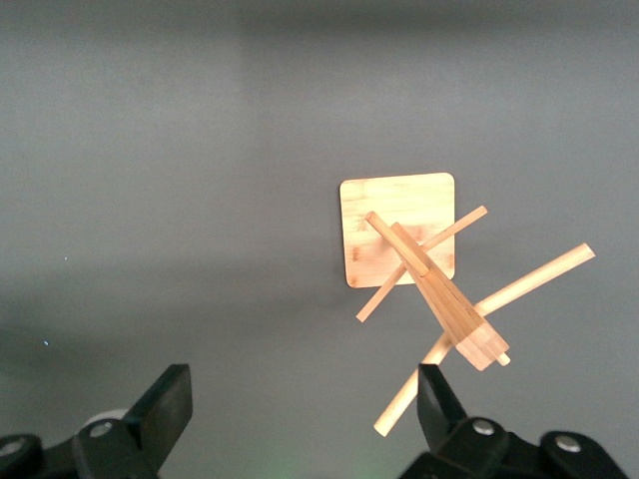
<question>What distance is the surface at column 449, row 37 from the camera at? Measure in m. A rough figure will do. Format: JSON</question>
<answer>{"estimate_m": 0.52}</answer>
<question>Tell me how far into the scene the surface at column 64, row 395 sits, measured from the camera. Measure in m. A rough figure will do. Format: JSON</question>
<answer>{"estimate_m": 0.64}</answer>
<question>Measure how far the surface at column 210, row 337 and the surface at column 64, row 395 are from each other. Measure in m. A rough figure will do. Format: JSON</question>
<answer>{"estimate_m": 0.27}</answer>
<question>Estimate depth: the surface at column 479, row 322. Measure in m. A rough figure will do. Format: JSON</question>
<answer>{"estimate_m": 0.24}</answer>
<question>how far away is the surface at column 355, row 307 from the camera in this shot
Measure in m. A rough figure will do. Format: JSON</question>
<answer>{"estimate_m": 0.60}</answer>
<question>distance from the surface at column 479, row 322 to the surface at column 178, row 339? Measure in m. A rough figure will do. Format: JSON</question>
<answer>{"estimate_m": 0.51}</answer>
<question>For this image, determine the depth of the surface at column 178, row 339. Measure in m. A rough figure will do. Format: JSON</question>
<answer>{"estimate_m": 0.61}</answer>
